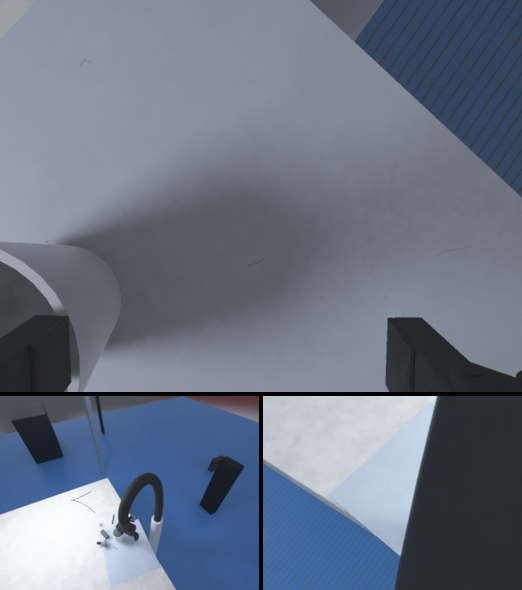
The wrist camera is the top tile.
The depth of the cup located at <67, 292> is 149 mm.
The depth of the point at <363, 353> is 233 mm.
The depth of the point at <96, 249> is 228 mm.
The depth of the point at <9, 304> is 222 mm.
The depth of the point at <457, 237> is 234 mm.
